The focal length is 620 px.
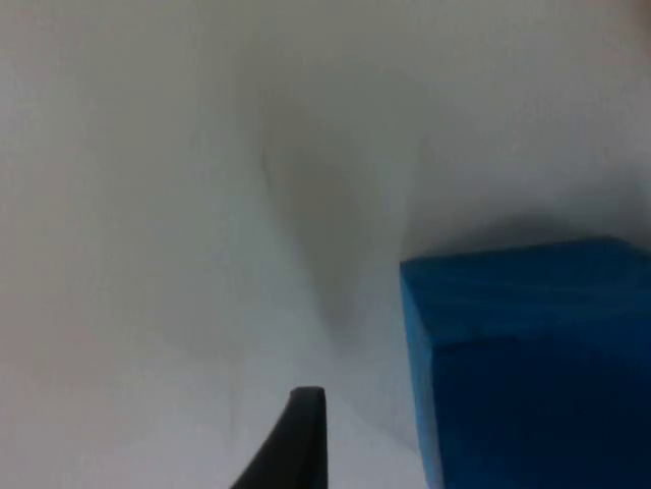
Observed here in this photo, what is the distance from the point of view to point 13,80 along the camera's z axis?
0.475 feet

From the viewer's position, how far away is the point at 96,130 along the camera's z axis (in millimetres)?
146

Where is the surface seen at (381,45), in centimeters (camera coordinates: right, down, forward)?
(1.2, -4.7, 13.9)

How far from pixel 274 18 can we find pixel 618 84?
3.04 inches

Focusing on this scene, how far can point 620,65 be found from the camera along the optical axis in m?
0.137

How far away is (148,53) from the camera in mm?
142

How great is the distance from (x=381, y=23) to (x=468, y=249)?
0.178 ft

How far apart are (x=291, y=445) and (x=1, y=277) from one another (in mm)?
99

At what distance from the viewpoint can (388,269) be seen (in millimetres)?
148

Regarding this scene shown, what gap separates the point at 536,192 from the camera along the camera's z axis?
0.469ft

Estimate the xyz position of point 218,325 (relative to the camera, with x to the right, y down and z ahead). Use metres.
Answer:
(-0.027, 0.017, 0.153)

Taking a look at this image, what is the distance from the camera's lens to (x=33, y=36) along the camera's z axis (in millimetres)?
143

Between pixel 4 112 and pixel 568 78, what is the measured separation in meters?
0.128

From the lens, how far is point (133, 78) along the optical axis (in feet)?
0.470

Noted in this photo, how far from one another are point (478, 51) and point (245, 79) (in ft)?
0.171

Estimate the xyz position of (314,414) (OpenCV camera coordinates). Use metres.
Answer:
(-0.002, 0.026, 0.102)

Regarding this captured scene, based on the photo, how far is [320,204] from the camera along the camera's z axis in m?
0.146
